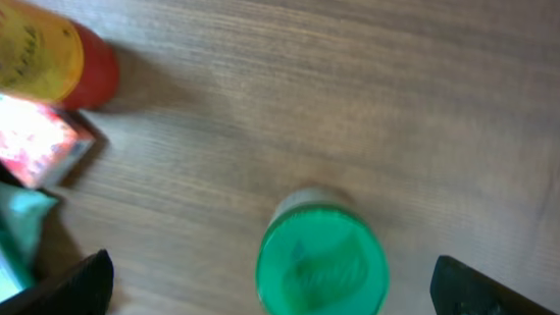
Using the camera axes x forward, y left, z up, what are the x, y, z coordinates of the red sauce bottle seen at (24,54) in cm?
(17.0, 12.8, 5.0)
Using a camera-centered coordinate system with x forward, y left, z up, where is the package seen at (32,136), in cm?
(23.6, 17.3, 1.0)
